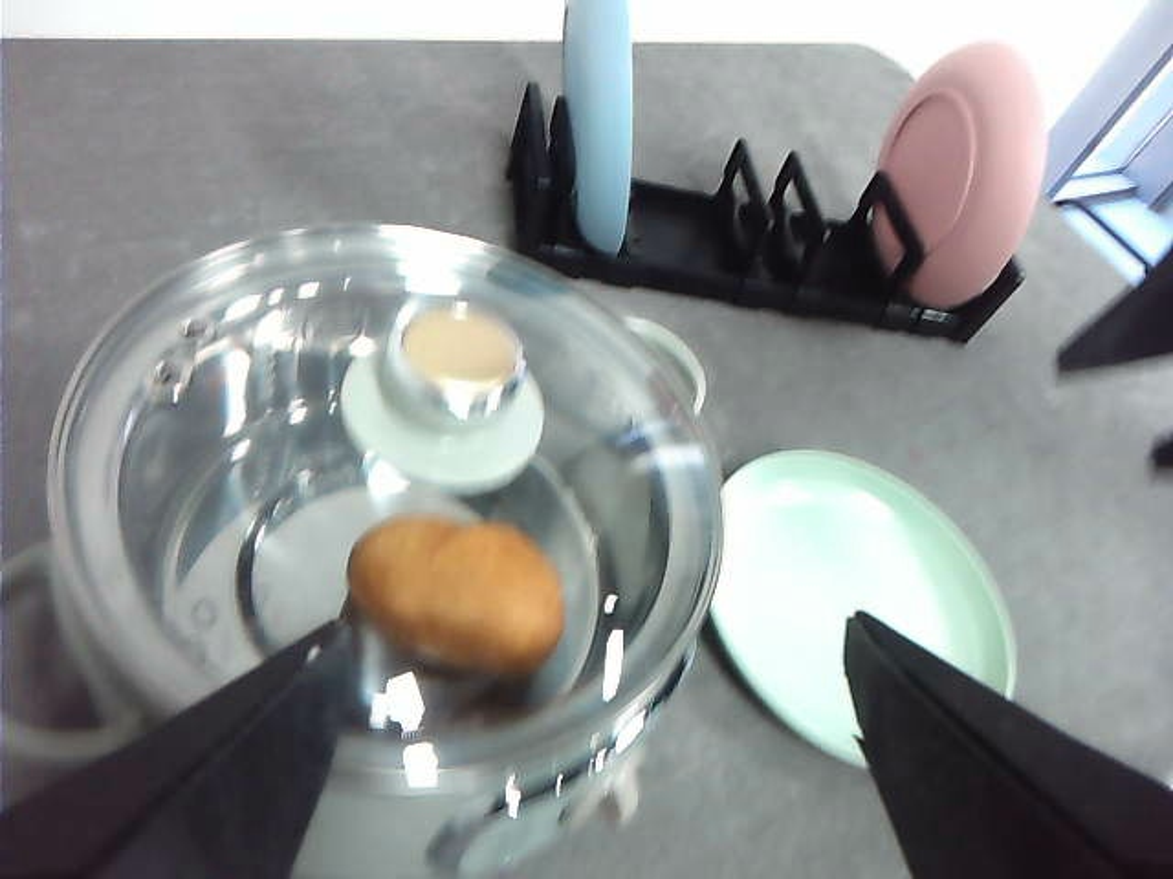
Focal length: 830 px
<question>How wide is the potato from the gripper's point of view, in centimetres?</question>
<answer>about 5.8 cm</answer>
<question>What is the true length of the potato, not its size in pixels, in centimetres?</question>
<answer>about 8.6 cm</answer>
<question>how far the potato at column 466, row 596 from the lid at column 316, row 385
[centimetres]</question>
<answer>about 12.4 cm</answer>
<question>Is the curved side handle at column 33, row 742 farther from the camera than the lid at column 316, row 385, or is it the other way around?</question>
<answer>the lid</answer>
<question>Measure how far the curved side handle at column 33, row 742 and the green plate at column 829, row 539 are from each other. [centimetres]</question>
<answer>about 44.1 cm</answer>
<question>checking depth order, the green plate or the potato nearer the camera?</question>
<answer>the potato</answer>
